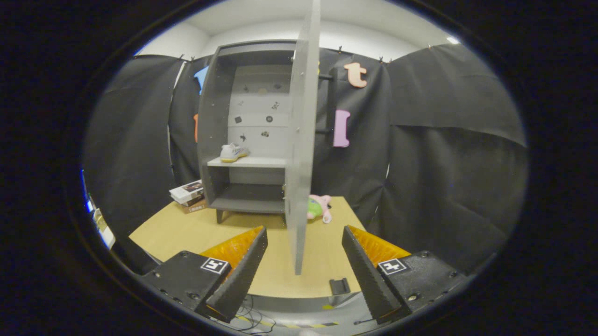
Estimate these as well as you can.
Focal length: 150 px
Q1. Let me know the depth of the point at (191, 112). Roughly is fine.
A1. The camera is 67 centimetres from the point at (191, 112).

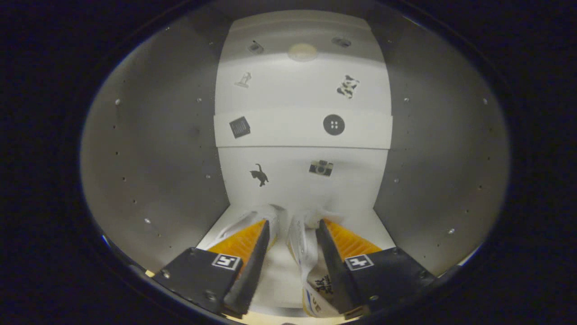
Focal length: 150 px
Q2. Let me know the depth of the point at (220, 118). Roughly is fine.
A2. The camera is 24 centimetres from the point at (220, 118).

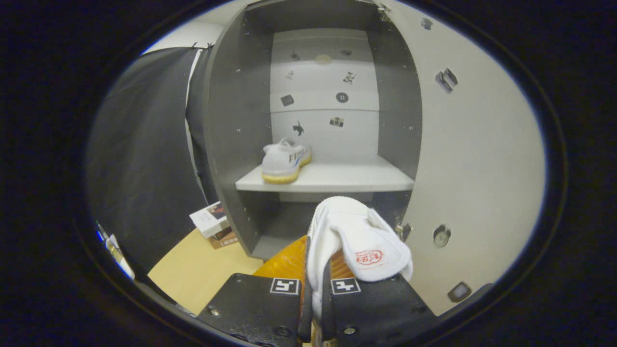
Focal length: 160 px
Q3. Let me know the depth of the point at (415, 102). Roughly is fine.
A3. The camera is 22 centimetres from the point at (415, 102).

